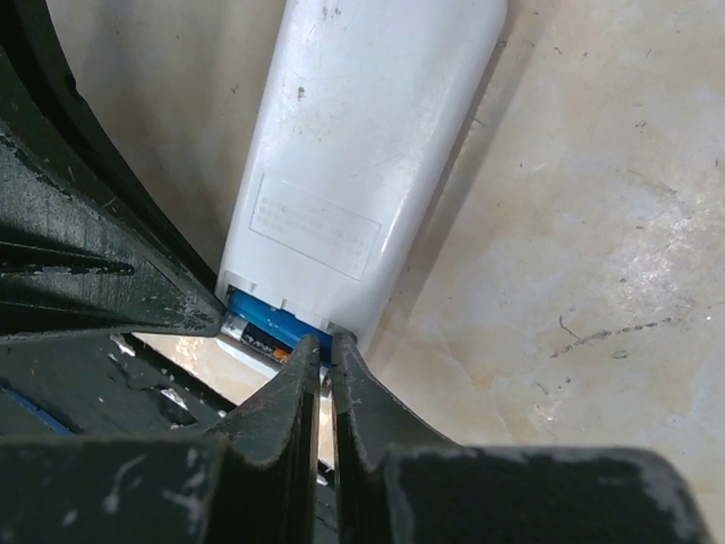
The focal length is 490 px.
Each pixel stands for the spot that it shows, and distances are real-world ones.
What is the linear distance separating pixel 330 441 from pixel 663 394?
0.11 meters

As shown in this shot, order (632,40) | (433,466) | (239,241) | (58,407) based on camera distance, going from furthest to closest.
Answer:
(58,407)
(239,241)
(632,40)
(433,466)

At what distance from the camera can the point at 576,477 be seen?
33 mm

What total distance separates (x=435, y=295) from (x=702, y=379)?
7.6 centimetres

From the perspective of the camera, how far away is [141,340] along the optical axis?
0.20 metres

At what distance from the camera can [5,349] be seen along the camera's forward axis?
0.22 meters

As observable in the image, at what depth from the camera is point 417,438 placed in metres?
0.07

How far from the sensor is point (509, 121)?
0.441ft

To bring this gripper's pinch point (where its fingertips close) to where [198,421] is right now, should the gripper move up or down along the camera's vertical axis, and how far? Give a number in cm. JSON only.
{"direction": "down", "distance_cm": 3.9}

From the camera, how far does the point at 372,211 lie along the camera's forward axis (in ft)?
0.44

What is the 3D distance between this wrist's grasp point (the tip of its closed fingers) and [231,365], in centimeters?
5.6

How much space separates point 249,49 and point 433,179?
0.07 m

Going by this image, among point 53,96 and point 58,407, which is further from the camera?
point 58,407

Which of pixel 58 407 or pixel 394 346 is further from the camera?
pixel 58 407

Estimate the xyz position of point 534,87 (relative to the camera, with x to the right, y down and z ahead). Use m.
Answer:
(0.045, -0.048, 0.130)

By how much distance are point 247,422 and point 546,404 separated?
10.5cm

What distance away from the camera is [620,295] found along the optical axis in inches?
5.40

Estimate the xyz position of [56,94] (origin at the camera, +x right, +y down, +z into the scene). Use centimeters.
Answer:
(-8.0, -4.6, 12.3)

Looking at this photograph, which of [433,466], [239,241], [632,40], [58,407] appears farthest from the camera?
[58,407]

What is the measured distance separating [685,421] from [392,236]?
0.321 ft

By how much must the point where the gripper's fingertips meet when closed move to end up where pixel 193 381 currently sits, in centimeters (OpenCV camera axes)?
(-5.7, 2.3, 4.6)

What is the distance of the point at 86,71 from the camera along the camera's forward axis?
0.17m

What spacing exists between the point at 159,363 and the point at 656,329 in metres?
0.18

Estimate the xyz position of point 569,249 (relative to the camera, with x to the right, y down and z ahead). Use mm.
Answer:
(57, -6, 138)

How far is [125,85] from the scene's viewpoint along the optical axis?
168 mm

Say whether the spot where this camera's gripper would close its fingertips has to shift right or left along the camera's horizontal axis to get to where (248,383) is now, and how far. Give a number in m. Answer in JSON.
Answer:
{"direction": "left", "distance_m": 0.033}
